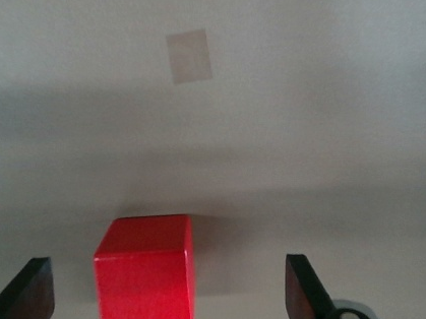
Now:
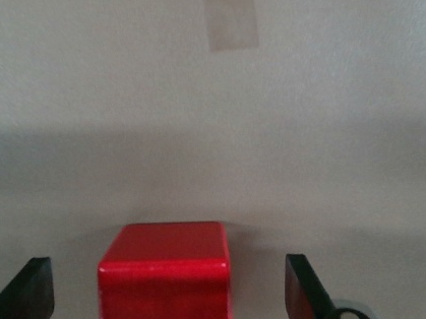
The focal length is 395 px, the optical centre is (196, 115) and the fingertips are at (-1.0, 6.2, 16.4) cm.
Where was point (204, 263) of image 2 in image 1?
[174, 252]
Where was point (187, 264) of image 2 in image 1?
[161, 253]
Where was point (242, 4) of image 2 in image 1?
[198, 45]
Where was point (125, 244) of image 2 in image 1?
[115, 236]
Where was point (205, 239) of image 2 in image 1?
[177, 231]
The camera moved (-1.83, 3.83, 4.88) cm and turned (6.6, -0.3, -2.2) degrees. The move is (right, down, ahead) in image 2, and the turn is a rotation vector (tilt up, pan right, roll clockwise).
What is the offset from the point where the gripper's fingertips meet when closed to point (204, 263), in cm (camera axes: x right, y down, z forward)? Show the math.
Match in image 1: (174, 252)
Lens distortion: small
With the camera's turn undone = (174, 252) rotated by (-6.6, 0.3, 2.2) degrees = (169, 304)
Disparity in y = 304 - 263 = 41 px
Pixels from centre = 304 - 115 = 189 px
Depth = (focal length * move down - pixels from centre * move ahead) / disparity = (395 * 3.83 - 189 * 4.88) / 41 = (1512.85 - 922.32) / 41 = 590.53 / 41 = 14.4 cm
Right of the camera = (x - centre x) * depth / focal length = (204 - 196) * 14.4 / 395 = 0.3 cm
Down from the camera = (y - centre y) * depth / focal length = (263 - 115) * 14.4 / 395 = 5.4 cm
Offset = (right, down, depth) - fingertips = (0.3, 5.4, 14.4) - (-1.0, 6.2, 16.4) = (1.3, -0.8, -2.0) cm
If I closed now, would that point be between the fingertips? yes
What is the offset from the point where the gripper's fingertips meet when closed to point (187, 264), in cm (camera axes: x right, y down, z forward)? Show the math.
Match in image 1: (161, 253)
Lens distortion: small
With the camera's turn undone = (161, 253) rotated by (-6.6, 0.3, 2.2) degrees = (155, 305)
Disparity in y = 305 - 264 = 41 px
Pixels from centre = 305 - 115 = 190 px
Depth = (focal length * move down - pixels from centre * move ahead) / disparity = (395 * 3.83 - 190 * 4.88) / 41 = (1512.85 - 927.2) / 41 = 585.65 / 41 = 14.3 cm
Right of the camera = (x - centre x) * depth / focal length = (187 - 196) * 14.3 / 395 = -0.3 cm
Down from the camera = (y - centre y) * depth / focal length = (264 - 115) * 14.3 / 395 = 5.4 cm
Offset = (right, down, depth) - fingertips = (-0.3, 5.4, 14.3) - (-1.0, 6.2, 16.4) = (0.7, -0.8, -2.1) cm
If I closed now, would that point be between the fingertips? yes
